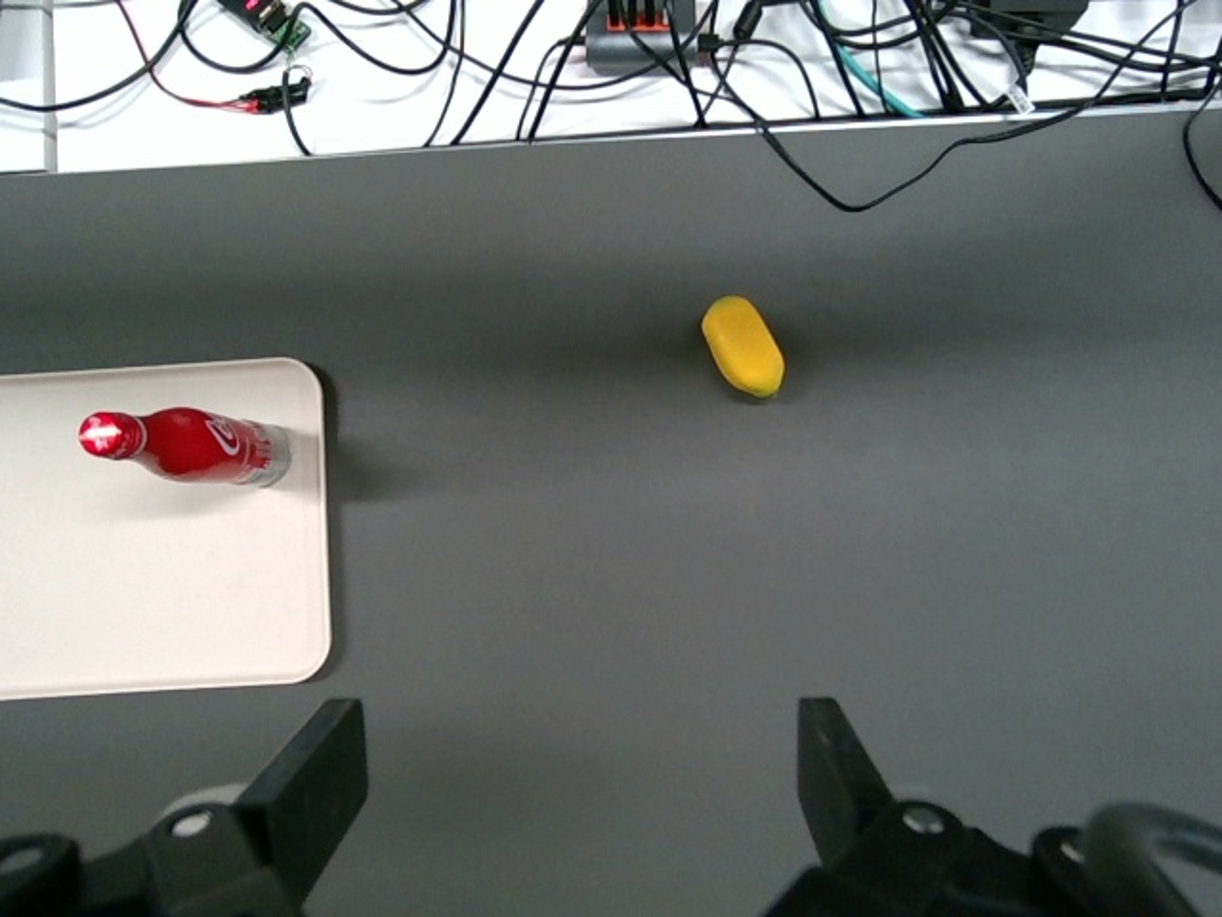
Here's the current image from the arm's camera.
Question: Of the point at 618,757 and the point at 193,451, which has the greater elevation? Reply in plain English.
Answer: Of the point at 618,757 and the point at 193,451, the point at 193,451 is higher.

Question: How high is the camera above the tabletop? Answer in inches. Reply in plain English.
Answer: The lens's height over the tabletop is 24.0 inches.

